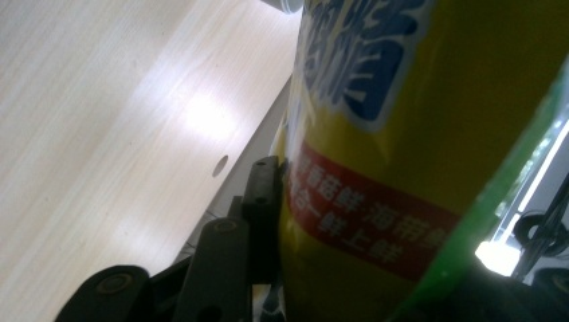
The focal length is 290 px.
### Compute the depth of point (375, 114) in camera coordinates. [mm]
About 51mm.

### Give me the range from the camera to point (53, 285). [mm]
About 329mm.

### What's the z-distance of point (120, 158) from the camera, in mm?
About 292mm.

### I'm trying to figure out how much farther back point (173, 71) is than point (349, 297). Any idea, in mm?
About 218mm.

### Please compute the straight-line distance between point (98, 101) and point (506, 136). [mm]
About 250mm.

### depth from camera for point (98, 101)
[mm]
About 220mm.

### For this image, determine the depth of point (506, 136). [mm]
About 46mm.

